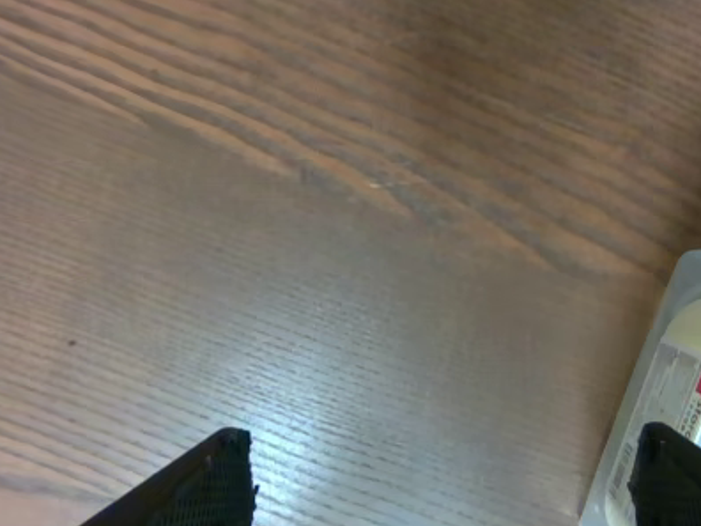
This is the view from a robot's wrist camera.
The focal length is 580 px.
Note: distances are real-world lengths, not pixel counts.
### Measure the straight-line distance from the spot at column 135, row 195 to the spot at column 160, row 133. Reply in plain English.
Around 0.033 meters.

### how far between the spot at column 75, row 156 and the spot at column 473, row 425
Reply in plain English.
It comes to 0.239 meters.

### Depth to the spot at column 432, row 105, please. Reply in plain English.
Maybe 0.284 meters.

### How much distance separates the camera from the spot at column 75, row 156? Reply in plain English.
Depth: 0.299 meters.

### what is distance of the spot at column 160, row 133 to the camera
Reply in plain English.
That's 0.295 meters.

